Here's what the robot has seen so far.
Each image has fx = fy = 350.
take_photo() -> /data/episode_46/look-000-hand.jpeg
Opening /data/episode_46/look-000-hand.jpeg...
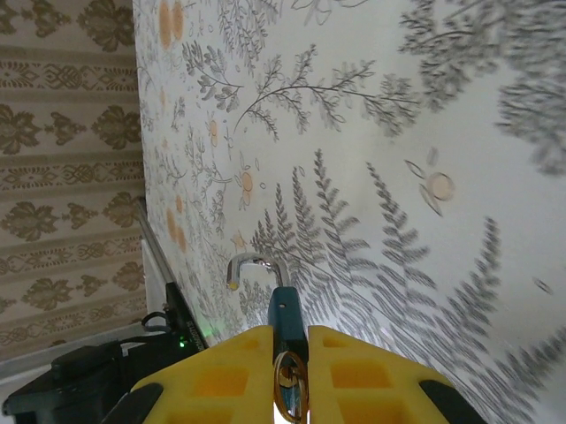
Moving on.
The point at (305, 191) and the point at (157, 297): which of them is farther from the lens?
point at (157, 297)
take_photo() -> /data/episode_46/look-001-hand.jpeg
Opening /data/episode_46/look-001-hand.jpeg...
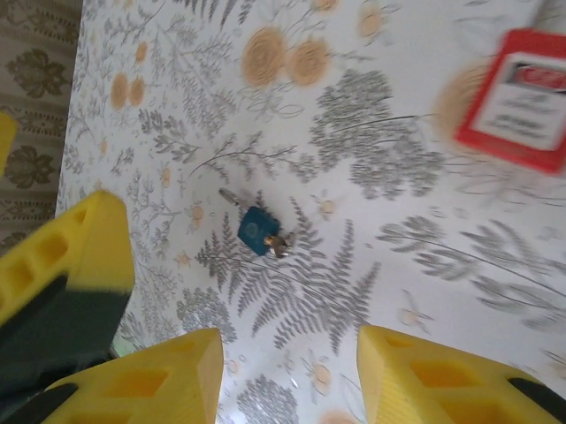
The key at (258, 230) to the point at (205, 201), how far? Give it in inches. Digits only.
2.8
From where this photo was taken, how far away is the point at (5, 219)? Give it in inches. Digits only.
20.9
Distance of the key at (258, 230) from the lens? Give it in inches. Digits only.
8.9
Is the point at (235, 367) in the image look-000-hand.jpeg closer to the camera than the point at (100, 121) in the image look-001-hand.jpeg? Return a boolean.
True
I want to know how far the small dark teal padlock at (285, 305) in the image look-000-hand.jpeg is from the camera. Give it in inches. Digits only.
4.1
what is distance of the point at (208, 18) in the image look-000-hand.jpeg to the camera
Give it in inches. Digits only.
8.5
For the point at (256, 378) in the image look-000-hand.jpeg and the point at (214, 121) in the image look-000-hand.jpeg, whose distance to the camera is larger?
point at (214, 121) in the image look-000-hand.jpeg
